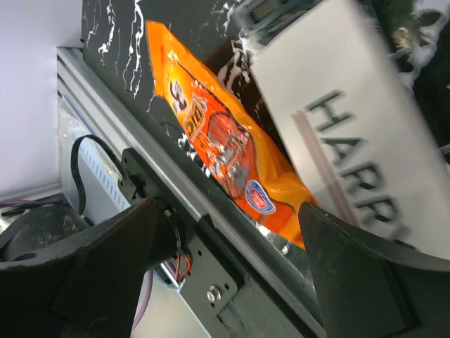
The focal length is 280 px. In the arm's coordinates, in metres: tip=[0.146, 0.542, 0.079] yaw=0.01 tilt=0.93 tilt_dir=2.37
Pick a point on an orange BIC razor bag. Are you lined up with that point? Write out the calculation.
Orange BIC razor bag: at (244, 160)
Going straight down, the gripper lands at: (255, 195)
Offset right in the picture ≈ -0.011 m
Offset up in the picture ≈ 0.020 m
Picture right, in the arm's axes = (cos(yaw), sin(yaw)) = (cos(0.01), sin(0.01)) = (1.000, 0.010)
Picture up, in the arm's axes = (-sin(yaw), cos(yaw)) = (-0.010, 1.000)
Move = offset right × picture right + offset up × picture up = -0.011 × (1.000, 0.010) + 0.020 × (-0.010, 1.000) = (-0.011, 0.020) m
Target = tip + move = (0.146, 0.542) + (-0.011, 0.020) = (0.135, 0.562) m
Distance to move = √((-0.011)² + 0.020²) = 0.023 m
Lined up (within 0.02 m)? 0.023 ≥ 0.02, so no
